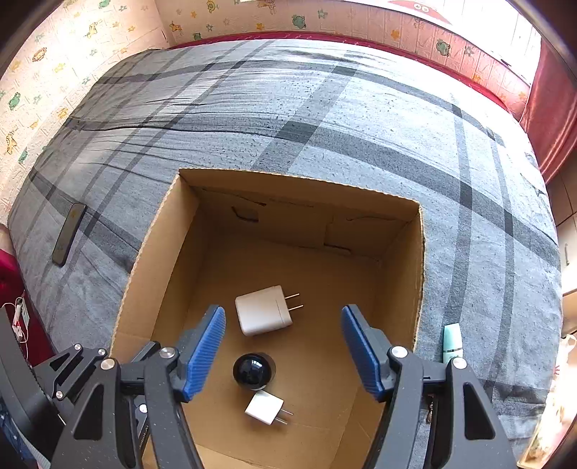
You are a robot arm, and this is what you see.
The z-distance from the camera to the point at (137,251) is 28.3 centimeters.
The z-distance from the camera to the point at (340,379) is 20.0 centimeters.
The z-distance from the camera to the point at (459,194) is 26.7 centimeters.
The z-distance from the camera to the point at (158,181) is 33.4 centimeters.
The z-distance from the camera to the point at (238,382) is 18.0 centimeters.
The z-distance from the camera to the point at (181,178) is 18.2 centimeters.
